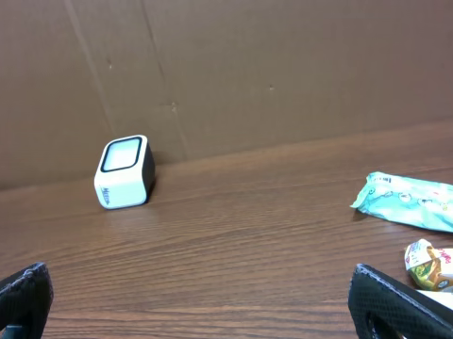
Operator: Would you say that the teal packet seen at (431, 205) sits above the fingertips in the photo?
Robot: yes
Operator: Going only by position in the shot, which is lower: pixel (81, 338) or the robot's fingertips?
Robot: pixel (81, 338)
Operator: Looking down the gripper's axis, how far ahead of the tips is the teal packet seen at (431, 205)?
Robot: approximately 204 mm
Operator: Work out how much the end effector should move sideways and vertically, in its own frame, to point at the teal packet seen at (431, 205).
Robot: 243 mm to the right; 97 mm down
